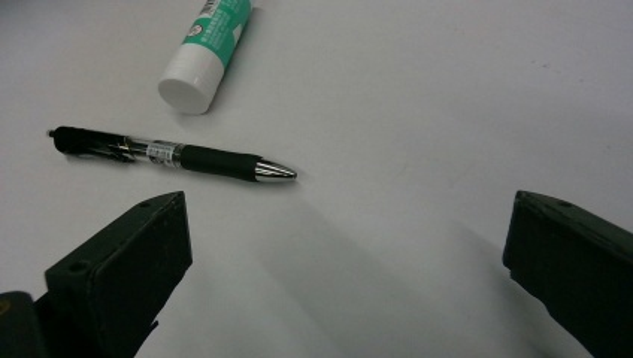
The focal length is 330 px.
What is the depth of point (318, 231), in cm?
12.5
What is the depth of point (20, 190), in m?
0.170
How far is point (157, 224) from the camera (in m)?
0.074
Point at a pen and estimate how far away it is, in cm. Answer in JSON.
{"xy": [175, 157], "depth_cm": 14.7}
